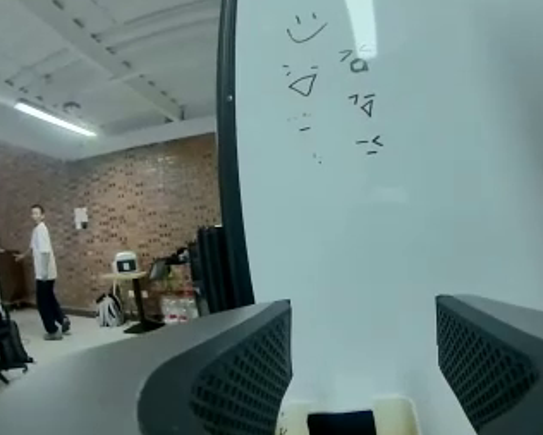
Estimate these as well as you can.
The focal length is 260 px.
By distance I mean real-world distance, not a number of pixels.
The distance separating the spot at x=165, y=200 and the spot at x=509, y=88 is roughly 363.6 centimeters.
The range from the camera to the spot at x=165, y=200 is 343.4 centimeters.
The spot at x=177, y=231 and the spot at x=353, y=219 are 336.4 centimeters apart.
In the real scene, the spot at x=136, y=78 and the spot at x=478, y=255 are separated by 338.4 centimeters, point to point.
